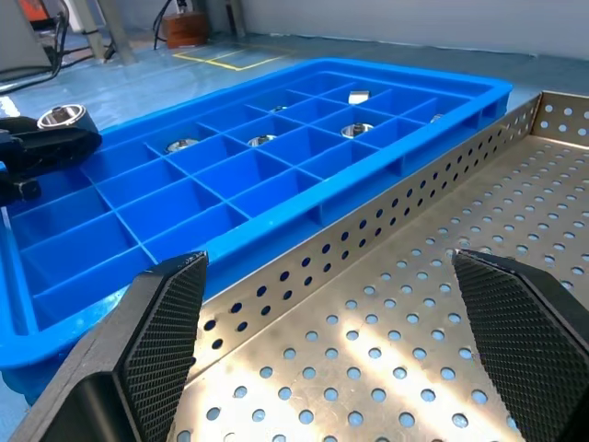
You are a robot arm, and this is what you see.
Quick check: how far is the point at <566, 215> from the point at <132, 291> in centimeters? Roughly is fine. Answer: Looks like 31 cm.
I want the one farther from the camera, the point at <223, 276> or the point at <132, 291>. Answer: The point at <223, 276> is more distant.
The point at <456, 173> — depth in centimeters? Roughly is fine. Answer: Around 30 cm.
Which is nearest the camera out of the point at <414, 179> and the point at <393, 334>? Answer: The point at <393, 334> is nearer.
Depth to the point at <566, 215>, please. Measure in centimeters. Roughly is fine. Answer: Maybe 27 cm.
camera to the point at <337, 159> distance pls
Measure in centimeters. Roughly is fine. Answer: Estimated at 31 cm.
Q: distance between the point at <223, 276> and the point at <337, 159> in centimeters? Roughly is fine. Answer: Around 16 cm, point to point.
